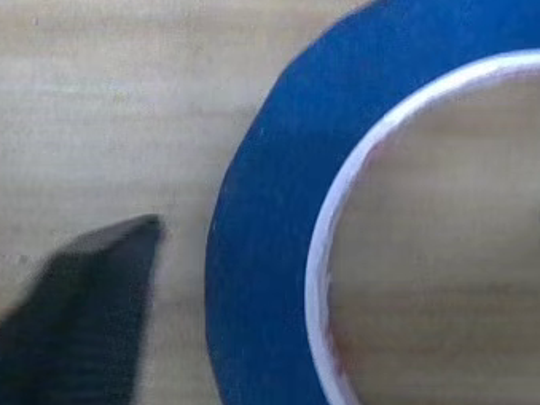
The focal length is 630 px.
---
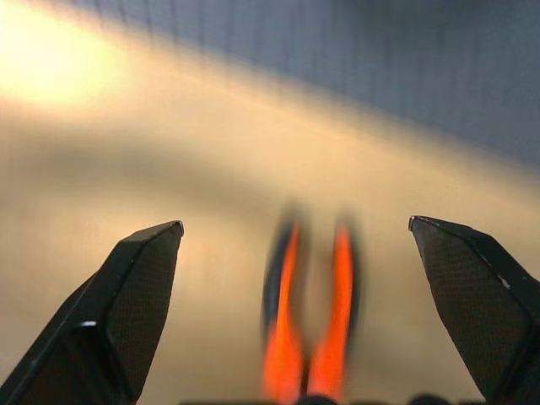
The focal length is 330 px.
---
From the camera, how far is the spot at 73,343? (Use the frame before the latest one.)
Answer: 2.9 inches.
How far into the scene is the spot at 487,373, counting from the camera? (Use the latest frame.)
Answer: 2.7 inches.
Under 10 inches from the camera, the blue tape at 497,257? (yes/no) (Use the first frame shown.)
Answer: Yes.
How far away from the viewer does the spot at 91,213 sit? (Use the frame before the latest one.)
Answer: 5.1 inches.
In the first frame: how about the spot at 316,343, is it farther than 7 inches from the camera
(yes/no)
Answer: No.
